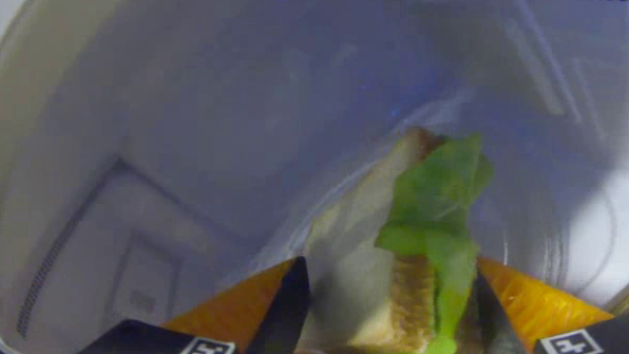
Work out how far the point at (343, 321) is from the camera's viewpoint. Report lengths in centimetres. Somewhere near 10.9 centimetres.
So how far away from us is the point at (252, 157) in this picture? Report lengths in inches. 10.0 inches, roughly.
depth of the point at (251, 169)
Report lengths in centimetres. About 26.0 centimetres from the camera.
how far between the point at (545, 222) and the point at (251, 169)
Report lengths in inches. About 8.0 inches, straight-line.
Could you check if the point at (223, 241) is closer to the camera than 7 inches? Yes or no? no
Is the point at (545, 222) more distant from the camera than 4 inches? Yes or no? yes
